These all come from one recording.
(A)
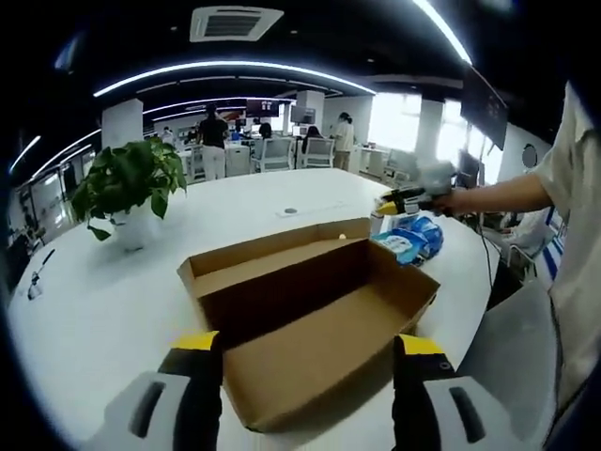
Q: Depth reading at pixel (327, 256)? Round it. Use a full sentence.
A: Pixel (327, 256) appears at a camera distance of 30cm.
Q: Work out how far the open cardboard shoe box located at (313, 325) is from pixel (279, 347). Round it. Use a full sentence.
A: The open cardboard shoe box located at (313, 325) and pixel (279, 347) sit about 7cm from each other.
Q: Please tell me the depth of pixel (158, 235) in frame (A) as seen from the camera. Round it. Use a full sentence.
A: Relative to the camera, pixel (158, 235) in frame (A) sits at a depth of 46cm.
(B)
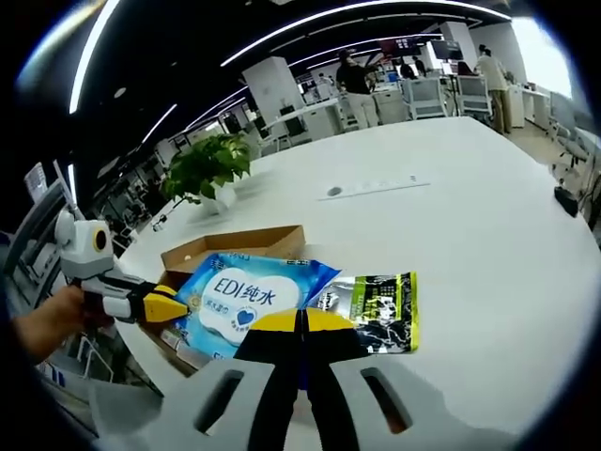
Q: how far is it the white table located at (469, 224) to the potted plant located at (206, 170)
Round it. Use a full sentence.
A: Between the white table located at (469, 224) and the potted plant located at (206, 170), the distance is 74cm.
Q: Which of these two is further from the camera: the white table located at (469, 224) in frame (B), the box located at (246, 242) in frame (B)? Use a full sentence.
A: In terms of distance to the camera, between the white table located at (469, 224) in frame (B) and the box located at (246, 242) in frame (B) the larger belongs to the box.
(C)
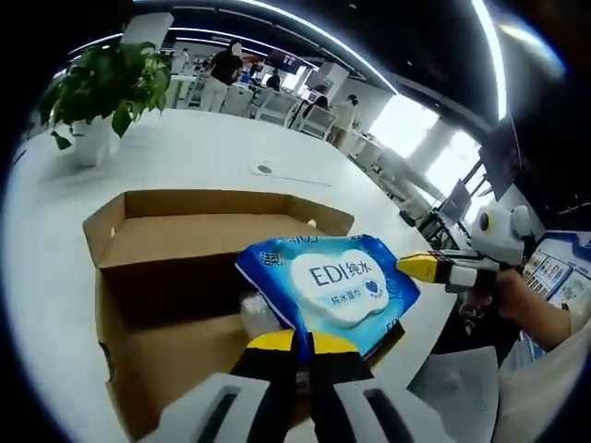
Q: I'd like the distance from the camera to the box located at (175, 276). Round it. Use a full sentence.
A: The distance between the camera and the box located at (175, 276) comes out to 15cm.
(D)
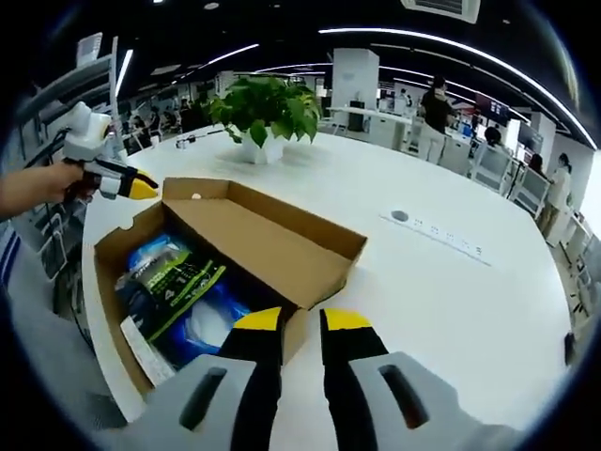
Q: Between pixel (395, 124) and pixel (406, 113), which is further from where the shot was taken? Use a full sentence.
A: Of the two, pixel (406, 113) and pixel (395, 124), the farther is pixel (406, 113).
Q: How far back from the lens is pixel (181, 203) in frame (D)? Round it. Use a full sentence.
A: The camera is separated from pixel (181, 203) in frame (D) by 29cm.
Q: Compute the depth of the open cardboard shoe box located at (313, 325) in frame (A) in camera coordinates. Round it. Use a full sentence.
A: The camera sees the open cardboard shoe box located at (313, 325) in frame (A) at a depth of 28cm.
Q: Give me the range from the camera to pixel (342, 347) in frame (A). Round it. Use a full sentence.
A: Pixel (342, 347) in frame (A) appears at a camera distance of 25cm.
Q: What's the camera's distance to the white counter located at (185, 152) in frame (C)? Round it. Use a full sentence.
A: From the lens, the white counter located at (185, 152) in frame (C) is about 40cm away.
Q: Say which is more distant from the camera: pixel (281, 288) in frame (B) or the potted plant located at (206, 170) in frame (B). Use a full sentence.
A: Seen from the camera, of pixel (281, 288) in frame (B) and the potted plant located at (206, 170) in frame (B) the further one is the potted plant located at (206, 170) in frame (B).
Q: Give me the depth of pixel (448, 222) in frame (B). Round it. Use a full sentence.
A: From the lens, pixel (448, 222) in frame (B) is about 29cm away.
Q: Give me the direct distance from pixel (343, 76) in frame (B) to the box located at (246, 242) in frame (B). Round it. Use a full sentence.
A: The straight-line distance between pixel (343, 76) in frame (B) and the box located at (246, 242) in frame (B) is 257cm.
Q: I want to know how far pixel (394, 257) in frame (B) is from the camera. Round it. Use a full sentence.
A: Pixel (394, 257) in frame (B) has a depth from the camera of 29cm.
